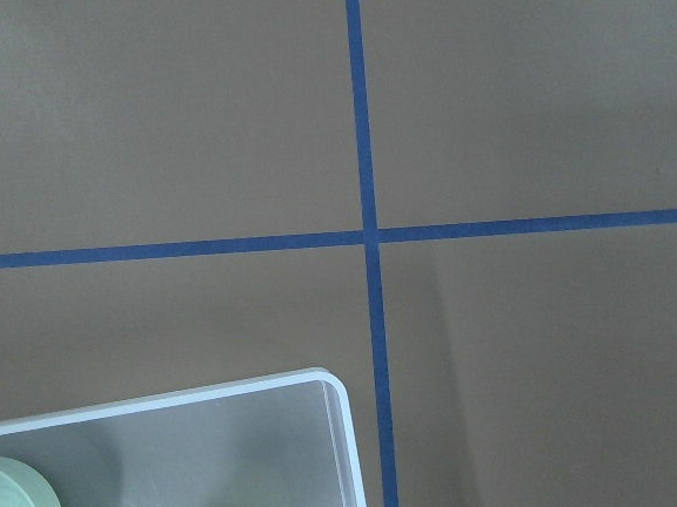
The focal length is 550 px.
Question: What's the camera depth reading for the spot at (560, 313) (centimetres)? Answer in JSON.
Answer: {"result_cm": 38.1}

Question: What's the spatial distance between the spot at (578, 419) and the spot at (560, 313) (centimetres)? Answer in JSON.
Answer: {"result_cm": 7.2}

Question: How far does the spot at (578, 419) lie from the point of view of this shot (centimetres)? Answer in JSON.
Answer: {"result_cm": 37.4}

